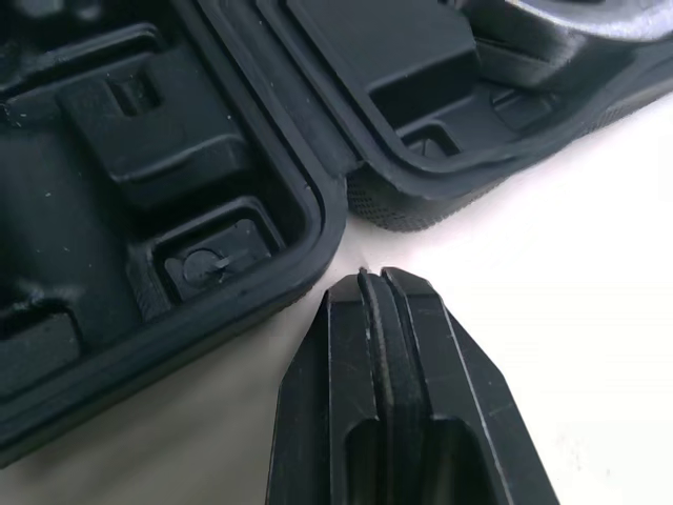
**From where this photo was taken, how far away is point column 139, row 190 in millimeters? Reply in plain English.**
Roughly 94 mm from the viewpoint.

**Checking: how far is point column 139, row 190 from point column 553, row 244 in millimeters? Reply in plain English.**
Roughly 116 mm in a straight line.

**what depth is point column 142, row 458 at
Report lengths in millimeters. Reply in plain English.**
Depth: 83 mm.

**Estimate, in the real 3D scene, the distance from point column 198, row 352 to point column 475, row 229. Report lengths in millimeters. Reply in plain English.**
I'd say 84 mm.

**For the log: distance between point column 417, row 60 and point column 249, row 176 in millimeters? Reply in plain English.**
Around 51 mm, point to point.

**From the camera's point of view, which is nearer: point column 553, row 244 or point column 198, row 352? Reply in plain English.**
Point column 198, row 352 is nearer.

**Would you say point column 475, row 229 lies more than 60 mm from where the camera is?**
Yep.

